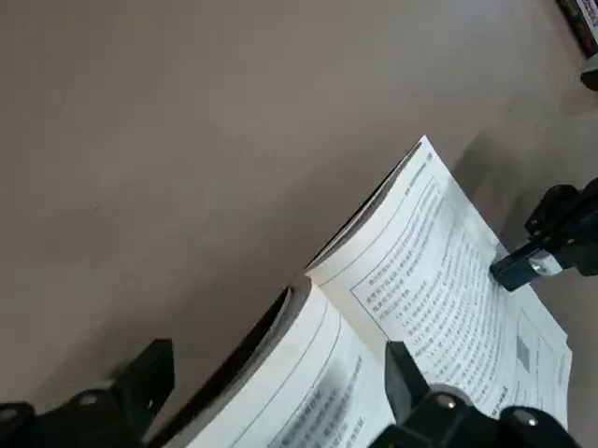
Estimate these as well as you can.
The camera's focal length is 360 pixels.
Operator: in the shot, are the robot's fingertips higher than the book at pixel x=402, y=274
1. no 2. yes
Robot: 1. no
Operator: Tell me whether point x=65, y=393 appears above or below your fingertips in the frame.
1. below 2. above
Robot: 1. below
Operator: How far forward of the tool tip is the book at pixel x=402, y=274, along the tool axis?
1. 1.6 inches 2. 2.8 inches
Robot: 2. 2.8 inches
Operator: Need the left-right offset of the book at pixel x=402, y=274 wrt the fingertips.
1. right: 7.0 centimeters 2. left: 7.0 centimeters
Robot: 1. right: 7.0 centimeters
